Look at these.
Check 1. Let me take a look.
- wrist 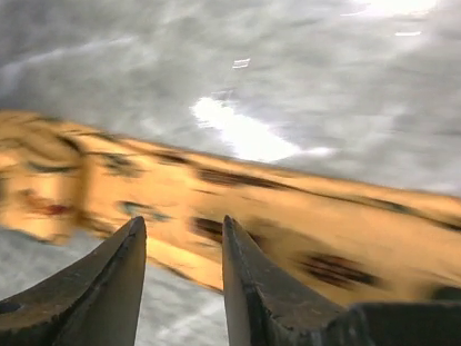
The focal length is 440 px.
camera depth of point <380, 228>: 13.7 centimeters
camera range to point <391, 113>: 13.8 centimeters
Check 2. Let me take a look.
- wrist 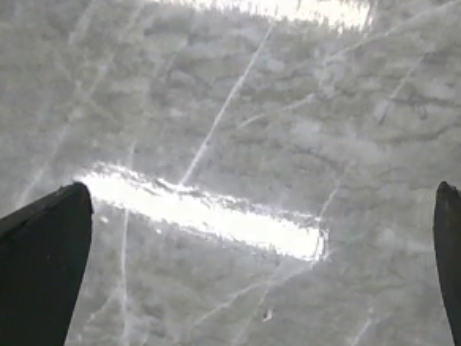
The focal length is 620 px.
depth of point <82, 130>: 37.8 centimeters
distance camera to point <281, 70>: 32.7 centimeters
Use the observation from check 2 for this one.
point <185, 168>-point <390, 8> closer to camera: point <390, 8>
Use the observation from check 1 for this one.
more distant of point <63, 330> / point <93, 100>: point <93, 100>
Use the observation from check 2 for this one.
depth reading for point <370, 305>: 31.9 centimeters
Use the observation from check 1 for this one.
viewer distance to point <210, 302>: 18.4 centimeters
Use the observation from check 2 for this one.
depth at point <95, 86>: 37.2 centimeters
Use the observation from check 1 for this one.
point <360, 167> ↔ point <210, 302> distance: 8.5 centimeters
